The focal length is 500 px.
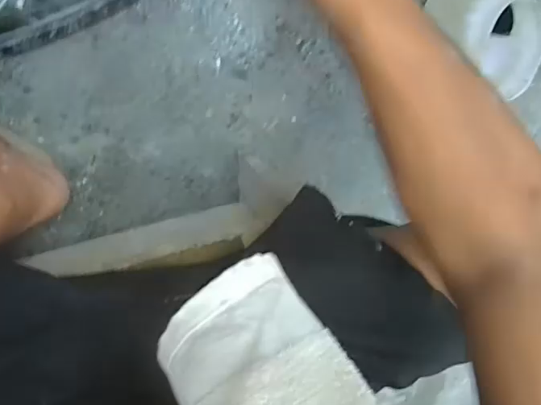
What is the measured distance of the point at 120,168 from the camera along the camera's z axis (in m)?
0.62

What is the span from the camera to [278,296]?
27.0cm

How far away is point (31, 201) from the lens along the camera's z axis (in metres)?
0.48

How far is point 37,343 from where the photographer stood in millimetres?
334

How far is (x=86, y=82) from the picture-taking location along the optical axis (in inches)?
21.88

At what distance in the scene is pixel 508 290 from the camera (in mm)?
265

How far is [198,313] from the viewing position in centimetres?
25.9

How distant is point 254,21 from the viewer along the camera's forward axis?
0.61m
